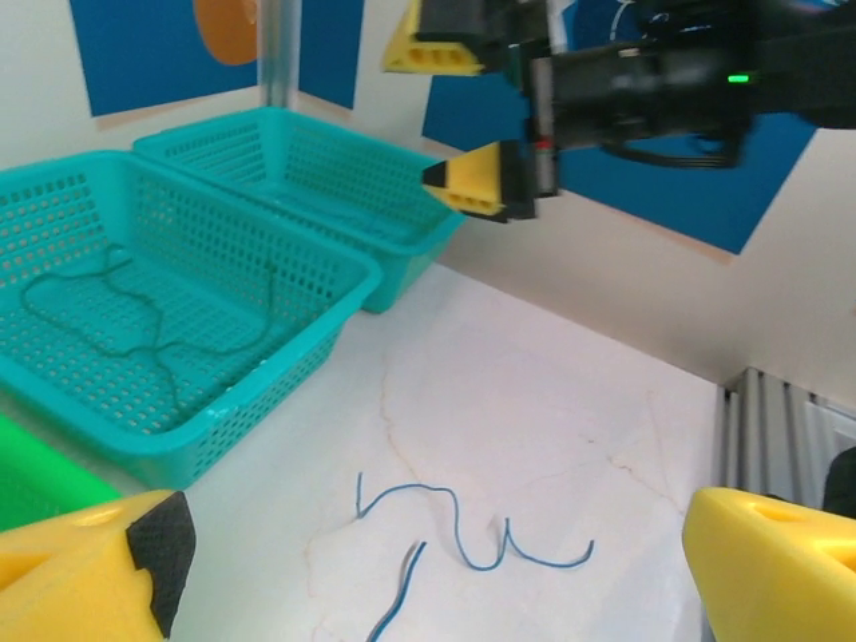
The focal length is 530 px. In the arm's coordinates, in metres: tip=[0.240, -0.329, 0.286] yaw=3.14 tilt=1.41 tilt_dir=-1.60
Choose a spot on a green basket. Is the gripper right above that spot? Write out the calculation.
Green basket: pixel (43, 487)
Spot straight below the gripper: below the picture
Offset right in the picture: about -0.172 m
Offset up in the picture: about 0.113 m
Picture right, in the arm's axes = (cos(yaw), sin(yaw)) = (cos(3.14), sin(3.14)) = (-1.000, 0.002)
Picture up, in the arm's axes = (-sin(yaw), cos(yaw)) = (-0.002, -1.000)
Move = offset right * picture right + offset up * picture up = -0.172 * (-1.000, 0.002) + 0.113 * (-0.002, -1.000) = (0.172, -0.113) m
Target = tip + move = (0.240, -0.329) + (0.172, -0.113) = (0.412, -0.442) m
Distance to move = sqrt(0.172^2 + (-0.113)^2) = 0.206 m
Lined up (within 0.02 m)? 0.206 >= 0.02, so no
